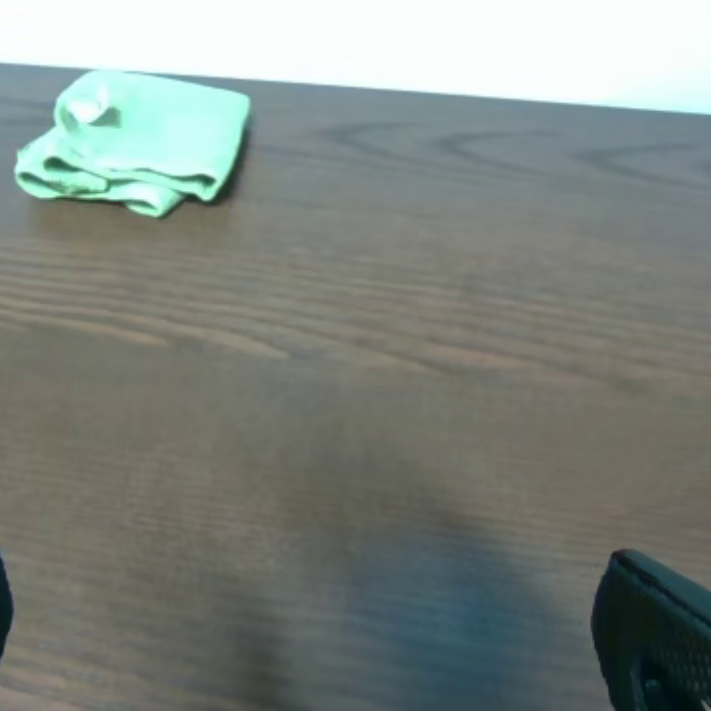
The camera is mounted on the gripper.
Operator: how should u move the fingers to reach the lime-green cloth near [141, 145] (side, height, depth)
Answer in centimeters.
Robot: left by 10.3 centimetres, up by 1.1 centimetres, forward by 37.1 centimetres
